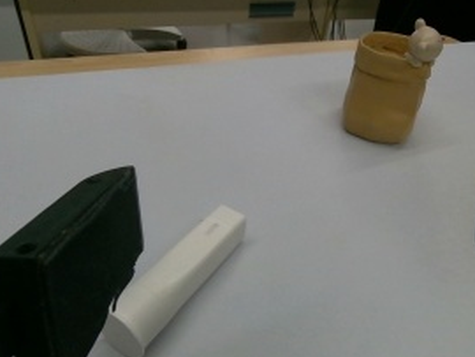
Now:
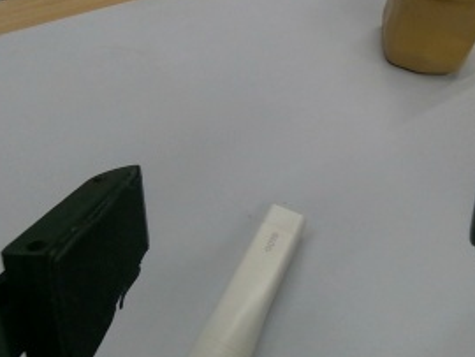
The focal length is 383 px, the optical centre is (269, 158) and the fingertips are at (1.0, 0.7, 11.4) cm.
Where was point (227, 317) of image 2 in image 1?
[161, 277]
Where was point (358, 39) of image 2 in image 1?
[323, 114]
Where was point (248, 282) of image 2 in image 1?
[185, 254]
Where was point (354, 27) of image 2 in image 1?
[321, 105]
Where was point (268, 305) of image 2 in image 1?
[198, 282]
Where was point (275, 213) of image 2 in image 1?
[220, 210]
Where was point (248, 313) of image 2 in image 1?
[179, 279]
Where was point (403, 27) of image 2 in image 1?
[356, 100]
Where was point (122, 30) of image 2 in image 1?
[129, 85]
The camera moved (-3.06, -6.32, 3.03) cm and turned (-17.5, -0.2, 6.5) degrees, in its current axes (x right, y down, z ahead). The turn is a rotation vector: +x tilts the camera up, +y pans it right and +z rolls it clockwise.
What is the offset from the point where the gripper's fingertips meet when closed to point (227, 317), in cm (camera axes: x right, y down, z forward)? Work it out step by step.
In image 1: (161, 277)
Lens distortion: small
With the camera's turn undone = (161, 277) rotated by (17.5, 0.2, -6.5) degrees = (175, 167)
Shift in y = 167 - 317 = -150 px
Pixels from centre = 167 - 158 = 9 px
Depth = (focal length * move down - pixels from centre * move ahead) / shift = (383 * (-6.32) - 9 * 3.03) / (-150) = (-2420.56 - 27.27) / (-150) = -2447.83 / (-150) = 16.3 cm
Right of the camera = (x - centre x) * depth / focal length = (227 - 269) * 16.3 / 383 = -1.8 cm
Down from the camera = (y - centre y) * depth / focal length = (317 - 158) * 16.3 / 383 = 6.8 cm
From the fingertips = (right, down, depth) - fingertips = (-1.8, 6.8, 16.3) - (1.0, 0.7, 11.4) = (-2.8, 6.1, 4.9) cm
If I closed now, would that point be between the fingertips? no
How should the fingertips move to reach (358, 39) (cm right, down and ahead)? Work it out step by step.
In image 1: (323, 114)
Lens distortion: small
With the camera's turn undone = (323, 114) rotated by (17.5, 0.2, -6.5) degrees = (316, -20)
Shift in y = -20 - 39 = -59 px
Pixels from centre = -20 - 158 = -178 px
Depth = (focal length * move down - pixels from centre * move ahead) / shift = (383 * (-6.32) - (-178) * 3.03) / (-59) = (-2420.56 - (-539.34)) / (-59) = -1881.22 / (-59) = 31.9 cm
Right of the camera = (x - centre x) * depth / focal length = (358 - 269) * 31.9 / 383 = 7.4 cm
Down from the camera = (y - centre y) * depth / focal length = (39 - 158) * 31.9 / 383 = -9.9 cm
From the fingertips = (right, down, depth) - fingertips = (7.4, -9.9, 31.9) - (1.0, 0.7, 11.4) = (6.4, -10.6, 20.5) cm
If I closed now, would that point be between the fingertips? no
